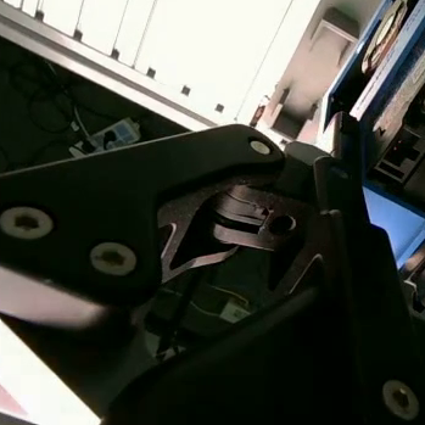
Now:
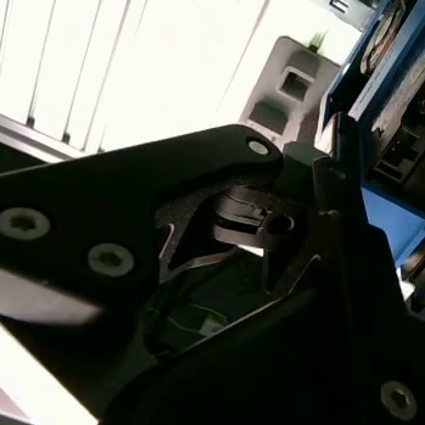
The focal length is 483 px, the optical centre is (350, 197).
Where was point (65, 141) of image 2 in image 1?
[114, 57]
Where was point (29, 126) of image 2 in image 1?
[77, 39]
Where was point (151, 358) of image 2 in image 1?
on the gripper
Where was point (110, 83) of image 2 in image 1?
out of view
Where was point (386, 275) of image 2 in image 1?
on the gripper
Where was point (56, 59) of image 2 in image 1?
out of view
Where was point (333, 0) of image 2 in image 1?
out of view
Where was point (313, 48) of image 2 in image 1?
out of view
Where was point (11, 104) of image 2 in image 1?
[58, 14]
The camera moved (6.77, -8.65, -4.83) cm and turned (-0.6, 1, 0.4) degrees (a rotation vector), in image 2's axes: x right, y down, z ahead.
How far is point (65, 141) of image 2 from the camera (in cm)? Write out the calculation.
Same point in image 1: (114, 57)
Lens distortion: small
Corrected for the turn = (114, 57) rotated by (0.6, -1, -0.4) degrees = (102, 52)
Shift in y = 52 - 141 = -89 px
Pixels from centre = 52 - 197 = -145 px
Depth = (focal length * move down - pixels from centre * move ahead) / shift = (483 * (-8.65) - (-145) * (-4.83)) / (-89) = (-4177.95 - 700.35) / (-89) = -4878.3 / (-89) = 54.8 cm
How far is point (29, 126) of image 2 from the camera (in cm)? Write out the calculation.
Same point in image 1: (77, 39)
Lens distortion: small
Corrected for the turn = (77, 39) rotated by (0.6, -1, -0.4) degrees = (64, 34)
Shift in y = 34 - 126 = -92 px
Pixels from centre = 34 - 197 = -163 px
Depth = (focal length * move down - pixels from centre * move ahead) / shift = (483 * (-8.65) - (-163) * (-4.83)) / (-92) = (-4177.95 - 787.29) / (-92) = -4965.24 / (-92) = 54.0 cm
